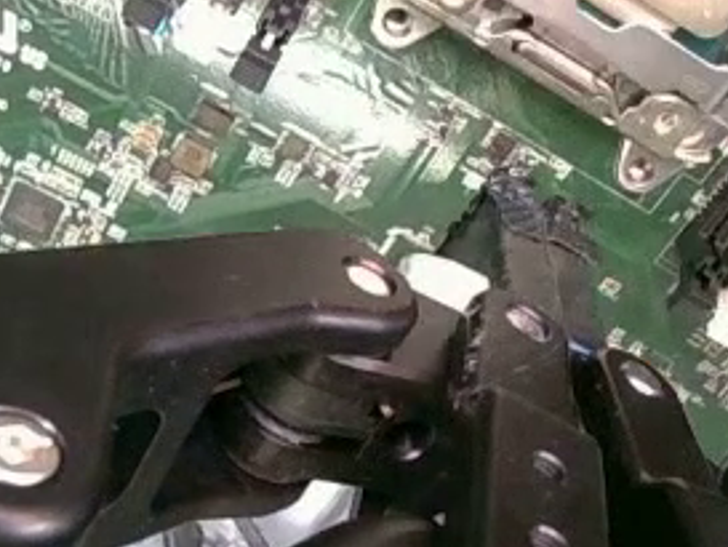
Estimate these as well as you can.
How far does the camera sit from the spot at (76, 180)? Reply in plain English.
Depth: 8.6 in.
At what distance from the camera does the spot at (665, 505) appear? Reply in plain English.
The camera is 3.9 in from the spot at (665, 505).
Give me the difference in range between the spot at (57, 185) and the spot at (529, 540), the first being farther. Reply in plain English.
Close to 5.5 in.
What is the distance between the camera and the spot at (454, 65)? Reply in plain English.
About 7.9 in from the camera.
what's the real distance the spot at (321, 30) to the spot at (454, 65)
Reply in plain English.
That's roughly 1.0 in.
